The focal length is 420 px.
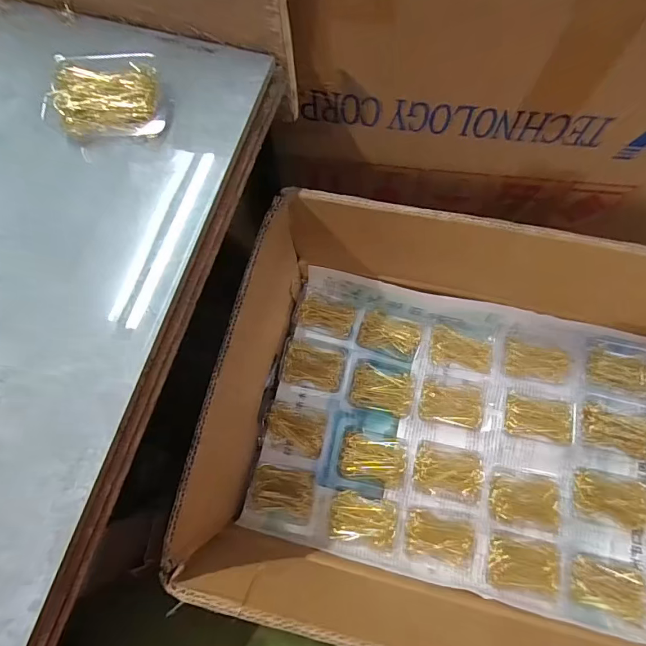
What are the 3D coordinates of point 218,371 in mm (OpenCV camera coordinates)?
(-81, 37, 322)

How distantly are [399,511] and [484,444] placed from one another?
12.7 centimetres

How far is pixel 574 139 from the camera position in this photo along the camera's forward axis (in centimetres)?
38.2

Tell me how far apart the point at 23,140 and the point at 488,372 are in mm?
503

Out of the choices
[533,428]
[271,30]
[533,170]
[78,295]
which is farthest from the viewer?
[533,428]

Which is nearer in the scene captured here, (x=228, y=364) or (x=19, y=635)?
(x=19, y=635)

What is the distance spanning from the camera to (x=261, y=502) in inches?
18.71

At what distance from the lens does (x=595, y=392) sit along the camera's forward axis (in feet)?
1.62

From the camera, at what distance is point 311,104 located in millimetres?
395

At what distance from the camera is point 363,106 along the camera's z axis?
0.39 m

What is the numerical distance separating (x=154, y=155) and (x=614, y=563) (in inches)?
23.45

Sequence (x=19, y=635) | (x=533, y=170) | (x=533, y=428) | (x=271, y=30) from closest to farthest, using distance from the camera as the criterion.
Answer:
(x=19, y=635)
(x=271, y=30)
(x=533, y=170)
(x=533, y=428)

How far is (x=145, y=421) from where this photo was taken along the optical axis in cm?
26.2

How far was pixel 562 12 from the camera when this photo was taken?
0.924ft

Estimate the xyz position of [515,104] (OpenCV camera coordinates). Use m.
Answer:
(0.167, -0.189, 0.360)

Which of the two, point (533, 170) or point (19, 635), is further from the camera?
point (533, 170)

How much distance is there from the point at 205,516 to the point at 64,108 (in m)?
0.33

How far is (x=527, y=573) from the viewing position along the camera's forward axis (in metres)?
0.43

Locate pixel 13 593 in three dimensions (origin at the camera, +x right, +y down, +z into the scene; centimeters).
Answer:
(-16.2, 14.2, 21.8)

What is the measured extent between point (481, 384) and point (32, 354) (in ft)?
1.47

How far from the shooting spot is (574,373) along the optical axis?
50.4 centimetres

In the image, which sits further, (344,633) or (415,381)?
(415,381)

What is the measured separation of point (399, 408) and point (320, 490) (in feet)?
0.43
